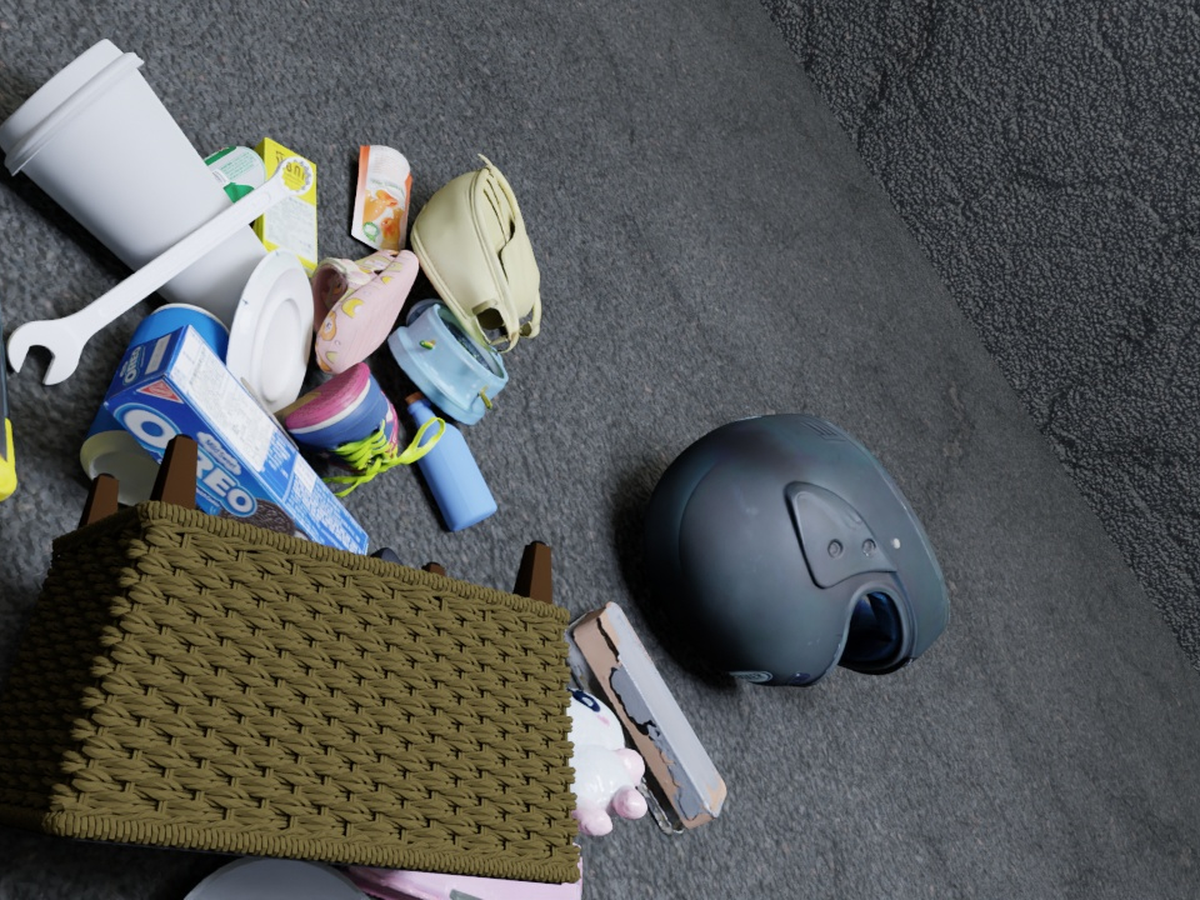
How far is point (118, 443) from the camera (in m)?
0.796
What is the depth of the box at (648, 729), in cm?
108.3
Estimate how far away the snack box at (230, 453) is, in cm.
78.8
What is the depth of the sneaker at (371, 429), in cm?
89.2
